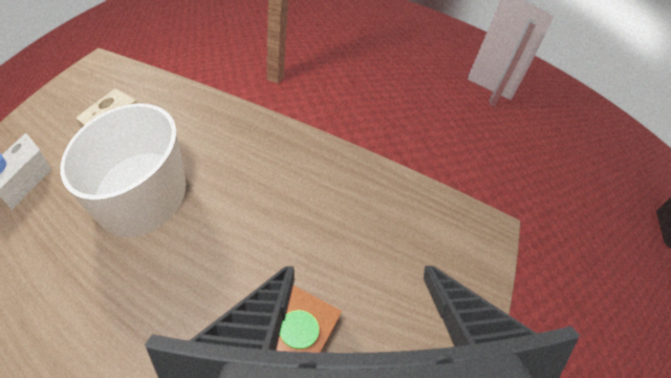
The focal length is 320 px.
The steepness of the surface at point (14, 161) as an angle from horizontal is 0°.
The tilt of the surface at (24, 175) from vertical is 0°.
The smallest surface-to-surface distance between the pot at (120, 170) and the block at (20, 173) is 12.3 cm.
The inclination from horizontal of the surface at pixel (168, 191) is 85°.
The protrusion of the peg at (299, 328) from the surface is 1.1 cm.
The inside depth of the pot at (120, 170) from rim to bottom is 8.9 cm.
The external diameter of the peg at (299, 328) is 3.9 cm.
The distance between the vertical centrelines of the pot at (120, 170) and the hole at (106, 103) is 15.2 cm.
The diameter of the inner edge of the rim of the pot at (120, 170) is 15.3 cm.
